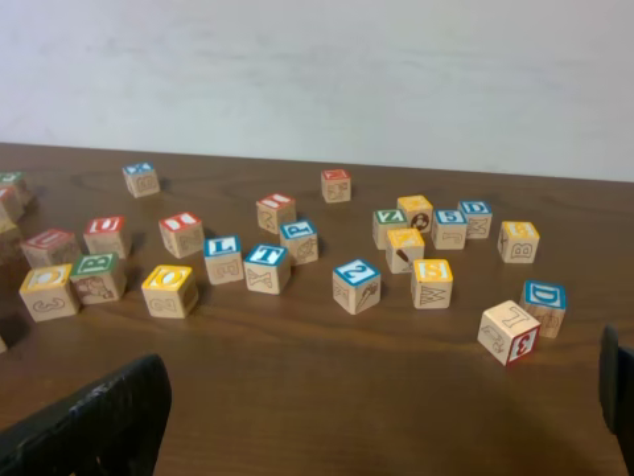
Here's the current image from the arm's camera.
gap fingertips the yellow-faced cube at x=52, y=303 (centimeters) = 34.6
the wooden cube at x=507, y=336 fingertip range (centimeters) = 22.7
